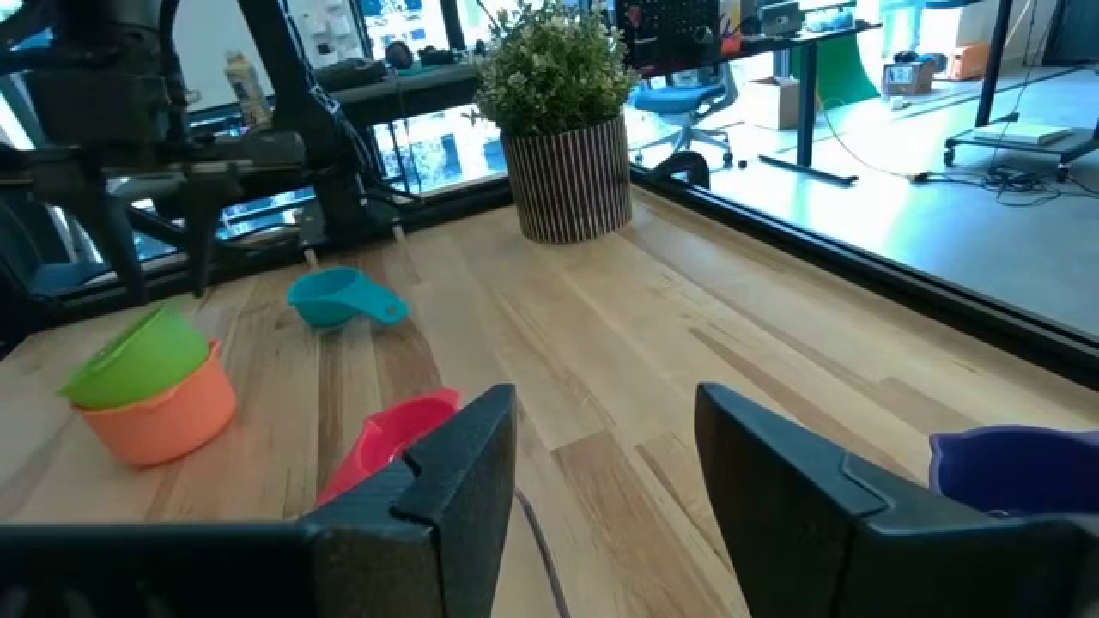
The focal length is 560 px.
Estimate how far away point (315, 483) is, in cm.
33.0
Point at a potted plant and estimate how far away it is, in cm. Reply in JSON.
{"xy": [558, 83], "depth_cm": 51.3}
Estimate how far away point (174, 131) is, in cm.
32.9
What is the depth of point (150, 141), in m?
0.31
